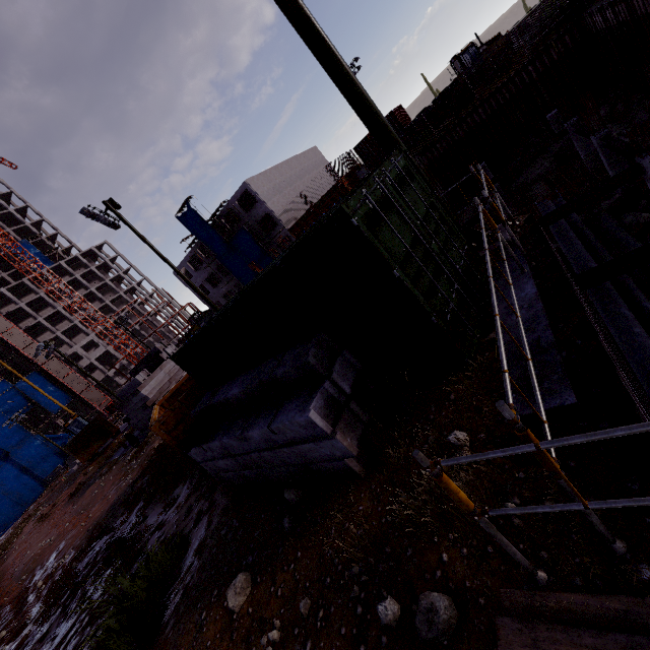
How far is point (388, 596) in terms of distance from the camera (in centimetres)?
273

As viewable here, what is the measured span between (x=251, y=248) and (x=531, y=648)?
48.3 m

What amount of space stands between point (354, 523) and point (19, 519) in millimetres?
63131

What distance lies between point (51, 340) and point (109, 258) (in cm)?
5566

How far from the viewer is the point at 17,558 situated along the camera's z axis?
1912 cm

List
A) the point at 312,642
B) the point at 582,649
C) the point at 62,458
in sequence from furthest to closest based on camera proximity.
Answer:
the point at 62,458 → the point at 312,642 → the point at 582,649

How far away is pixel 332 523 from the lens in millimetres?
3883

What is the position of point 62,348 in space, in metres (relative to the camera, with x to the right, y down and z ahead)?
(-54.73, 4.98, 67.75)

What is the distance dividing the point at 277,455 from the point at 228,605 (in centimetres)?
175

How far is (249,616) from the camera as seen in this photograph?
3.69 meters

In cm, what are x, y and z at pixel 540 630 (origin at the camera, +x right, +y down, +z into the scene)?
(132, 187, 199)

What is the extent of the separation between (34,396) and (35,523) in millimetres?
42016

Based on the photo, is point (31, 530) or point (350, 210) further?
point (31, 530)

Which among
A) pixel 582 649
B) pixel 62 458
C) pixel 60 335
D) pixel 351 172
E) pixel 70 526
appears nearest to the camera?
pixel 582 649

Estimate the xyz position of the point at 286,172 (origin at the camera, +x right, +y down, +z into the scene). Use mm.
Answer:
(-6068, -24353, 51781)

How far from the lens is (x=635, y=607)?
71.6 inches

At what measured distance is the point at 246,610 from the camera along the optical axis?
3762 mm

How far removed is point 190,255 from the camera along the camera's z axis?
2116 inches

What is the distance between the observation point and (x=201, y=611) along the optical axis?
13.7 feet

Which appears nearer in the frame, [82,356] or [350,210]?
[350,210]

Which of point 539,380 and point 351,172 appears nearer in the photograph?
point 539,380

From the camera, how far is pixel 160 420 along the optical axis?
27.3ft

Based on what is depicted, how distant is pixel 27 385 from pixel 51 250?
33.2 metres
